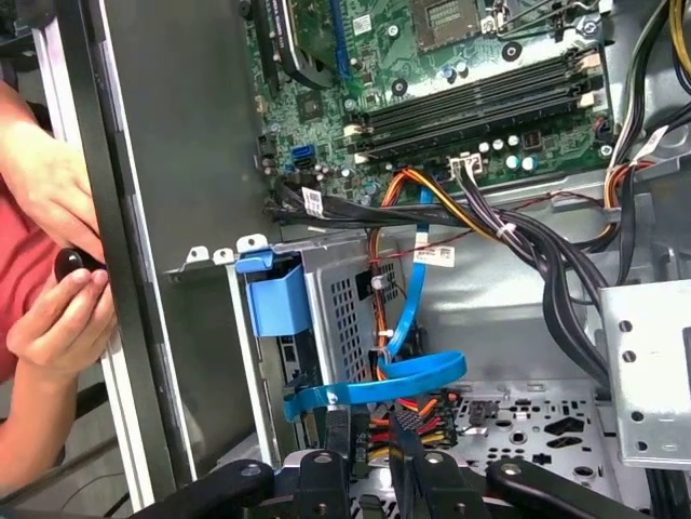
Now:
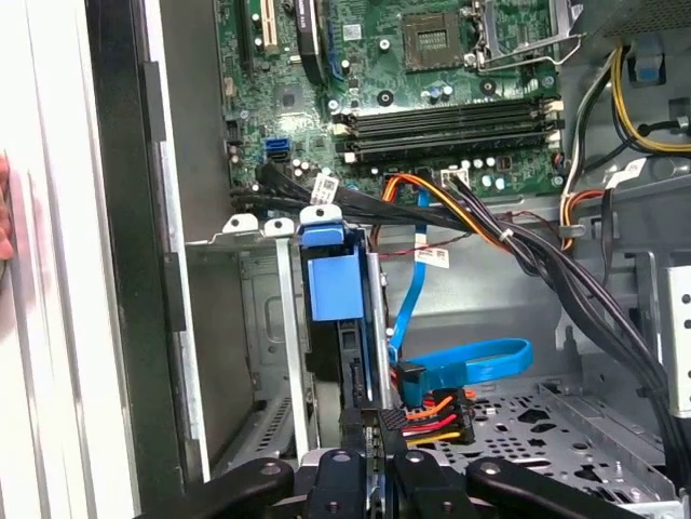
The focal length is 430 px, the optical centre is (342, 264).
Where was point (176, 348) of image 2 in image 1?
[158, 357]
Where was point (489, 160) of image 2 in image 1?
[511, 139]
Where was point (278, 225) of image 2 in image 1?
[222, 254]
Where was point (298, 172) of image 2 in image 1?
[320, 176]
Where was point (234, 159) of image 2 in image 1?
[267, 171]
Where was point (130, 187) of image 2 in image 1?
[113, 234]
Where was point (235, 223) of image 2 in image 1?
[194, 254]
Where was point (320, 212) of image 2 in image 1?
[251, 241]
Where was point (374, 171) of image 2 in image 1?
[388, 167]
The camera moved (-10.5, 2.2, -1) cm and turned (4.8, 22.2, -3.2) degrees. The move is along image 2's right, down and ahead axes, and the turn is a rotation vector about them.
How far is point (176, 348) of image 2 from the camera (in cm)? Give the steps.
Same point in image 1: (158, 357)
Lens distortion: small
With the camera's turn undone = (158, 357) rotated by (-4.8, -22.2, 3.2) degrees = (-112, 412)
Shift in x = -112 - 176 = -288 px
Pixels from centre = -112 - 342 = -454 px
Depth = (focal length * move right - pixels from centre * move ahead) / shift = (430 * (-10.5) - (-454) * (-1)) / (-288) = (-4515 - 454) / (-288) = -4969 / (-288) = 17.3 cm
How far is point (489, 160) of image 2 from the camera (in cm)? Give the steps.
Same point in image 1: (511, 139)
Lens distortion: small
With the camera's turn undone = (511, 139) rotated by (-4.8, -22.2, 3.2) degrees = (340, 189)
Shift in x = 340 - 489 = -149 px
Pixels from centre = 340 - 342 = -2 px
Depth = (focal length * move right - pixels from centre * move ahead) / shift = (430 * (-10.5) - (-2) * (-1)) / (-149) = (-4515 - 2) / (-149) = -4517 / (-149) = 30.3 cm
